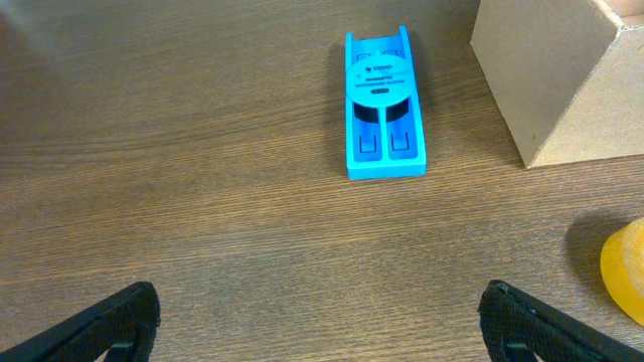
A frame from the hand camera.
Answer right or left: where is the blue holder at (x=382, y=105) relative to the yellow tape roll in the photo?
left
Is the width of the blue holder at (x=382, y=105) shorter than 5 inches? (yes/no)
yes
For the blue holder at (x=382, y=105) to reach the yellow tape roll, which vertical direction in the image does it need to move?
down
